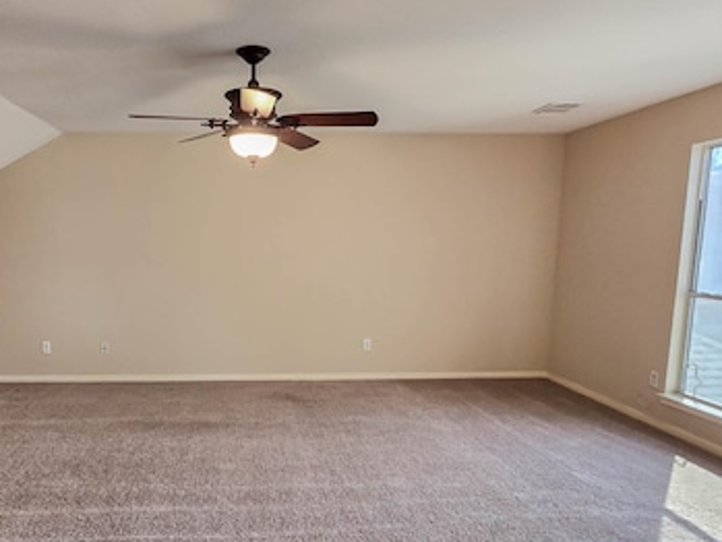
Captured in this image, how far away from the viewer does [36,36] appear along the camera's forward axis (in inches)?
100.0

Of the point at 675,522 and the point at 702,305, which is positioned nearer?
the point at 675,522

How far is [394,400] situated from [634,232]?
240 cm

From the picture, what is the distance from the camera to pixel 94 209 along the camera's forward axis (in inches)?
187

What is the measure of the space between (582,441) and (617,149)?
8.43 feet

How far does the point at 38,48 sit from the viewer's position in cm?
268

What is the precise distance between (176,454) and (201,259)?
229 cm

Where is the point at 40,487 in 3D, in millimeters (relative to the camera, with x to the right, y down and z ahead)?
(-1875, 1268, 2572)

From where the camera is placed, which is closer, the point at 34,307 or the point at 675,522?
the point at 675,522

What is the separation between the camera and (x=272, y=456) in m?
3.32

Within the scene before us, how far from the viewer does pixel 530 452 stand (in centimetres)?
376

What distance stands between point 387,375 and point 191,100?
3308 millimetres

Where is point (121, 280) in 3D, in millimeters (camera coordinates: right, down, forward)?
(-2426, 98, 4831)

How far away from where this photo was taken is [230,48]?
291 centimetres

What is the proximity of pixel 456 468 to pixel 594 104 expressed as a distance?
10.00 ft

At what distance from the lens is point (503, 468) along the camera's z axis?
3444 mm

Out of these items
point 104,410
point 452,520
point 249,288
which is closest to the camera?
point 452,520

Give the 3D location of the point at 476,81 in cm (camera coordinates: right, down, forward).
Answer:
(69, -121, 388)

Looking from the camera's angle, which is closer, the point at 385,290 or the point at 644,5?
the point at 644,5

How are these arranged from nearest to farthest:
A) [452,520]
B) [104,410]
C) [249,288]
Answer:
1. [452,520]
2. [104,410]
3. [249,288]

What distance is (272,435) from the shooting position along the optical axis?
369 cm

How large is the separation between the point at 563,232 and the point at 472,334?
1319mm

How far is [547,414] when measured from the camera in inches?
183
